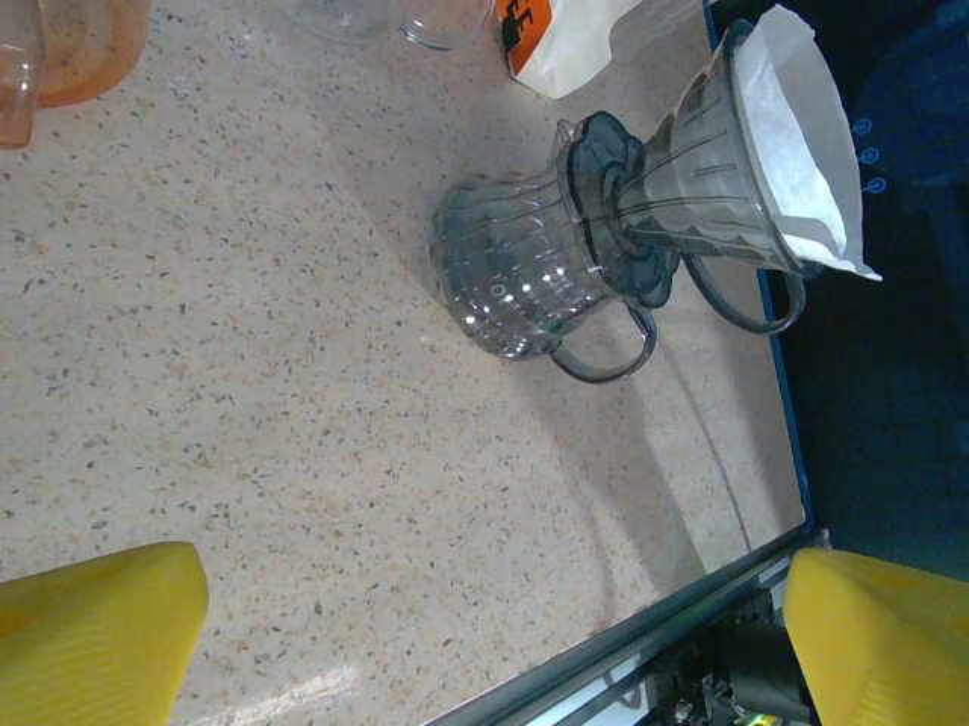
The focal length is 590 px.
Can you say whether moving the gripper left would take it away from the coffee filter seen at 795,144?
Yes.
If we moved the grey dripper seen at 710,167 instead of the camera, which way sideways would it need to go to be horizontally centred in the photo?
Left.
